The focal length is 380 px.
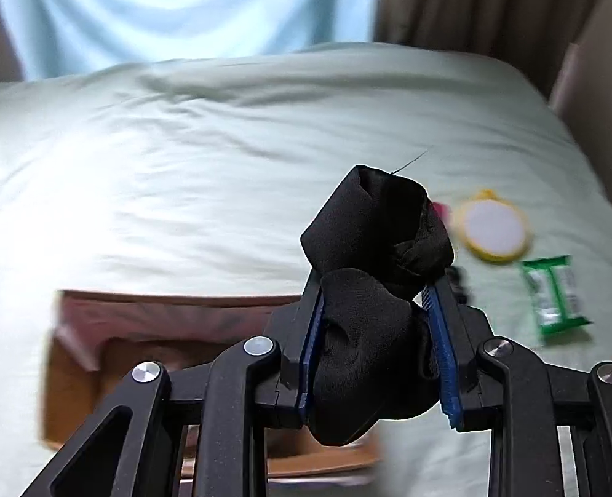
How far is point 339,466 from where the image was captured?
0.888ft

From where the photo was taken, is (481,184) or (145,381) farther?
(481,184)

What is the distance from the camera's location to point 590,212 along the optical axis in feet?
1.647

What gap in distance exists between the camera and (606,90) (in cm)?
61.3

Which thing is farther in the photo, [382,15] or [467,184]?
[382,15]

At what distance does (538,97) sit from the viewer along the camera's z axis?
676 mm

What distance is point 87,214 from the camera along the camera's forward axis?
1.725ft

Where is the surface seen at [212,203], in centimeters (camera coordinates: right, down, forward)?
(-13.7, -6.1, 53.6)

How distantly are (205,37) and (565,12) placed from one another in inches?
38.22

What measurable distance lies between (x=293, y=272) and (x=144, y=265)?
20.1 centimetres

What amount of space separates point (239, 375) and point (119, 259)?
472mm

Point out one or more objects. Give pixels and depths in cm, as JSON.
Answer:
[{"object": "green packet", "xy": [554, 295], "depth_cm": 41.1}, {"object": "pale green bed", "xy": [133, 173], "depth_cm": 57.8}, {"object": "open cardboard box", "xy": [90, 358], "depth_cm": 39.6}]

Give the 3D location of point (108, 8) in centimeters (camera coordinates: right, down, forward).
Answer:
(-60.1, -62.6, 80.8)

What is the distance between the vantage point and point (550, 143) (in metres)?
0.600

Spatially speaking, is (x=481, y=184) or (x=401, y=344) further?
(x=481, y=184)

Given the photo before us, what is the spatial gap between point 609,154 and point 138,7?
127.8 centimetres

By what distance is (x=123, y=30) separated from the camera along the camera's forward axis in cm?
86.5

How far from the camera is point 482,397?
0.068m
